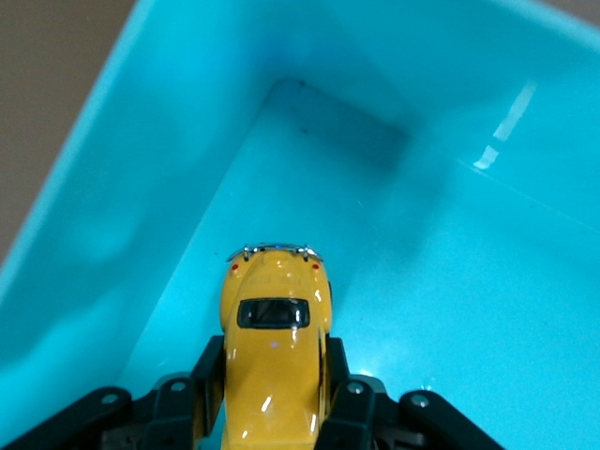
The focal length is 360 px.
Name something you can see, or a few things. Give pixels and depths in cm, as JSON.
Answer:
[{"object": "yellow beetle car", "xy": [274, 360], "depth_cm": 12.6}]

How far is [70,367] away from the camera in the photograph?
155 millimetres

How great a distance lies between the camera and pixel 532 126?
0.14 m

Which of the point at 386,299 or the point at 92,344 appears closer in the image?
the point at 92,344

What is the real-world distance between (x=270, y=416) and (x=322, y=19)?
149 millimetres

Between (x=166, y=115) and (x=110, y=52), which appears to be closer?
(x=166, y=115)

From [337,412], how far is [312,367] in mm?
26

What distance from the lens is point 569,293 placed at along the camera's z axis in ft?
0.59

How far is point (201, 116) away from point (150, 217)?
47mm

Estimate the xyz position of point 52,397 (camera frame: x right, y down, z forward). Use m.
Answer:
(-0.107, 0.073, 0.153)

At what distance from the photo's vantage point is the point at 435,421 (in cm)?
9.8

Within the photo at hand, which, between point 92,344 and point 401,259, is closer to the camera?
point 92,344

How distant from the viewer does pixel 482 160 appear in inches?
6.97

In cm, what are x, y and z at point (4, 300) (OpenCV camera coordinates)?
(-8.5, 2.1, 10.3)

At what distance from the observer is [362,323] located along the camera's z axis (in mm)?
191

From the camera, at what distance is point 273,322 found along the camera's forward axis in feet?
0.42

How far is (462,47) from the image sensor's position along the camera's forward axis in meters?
0.12

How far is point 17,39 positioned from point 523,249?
0.31 m
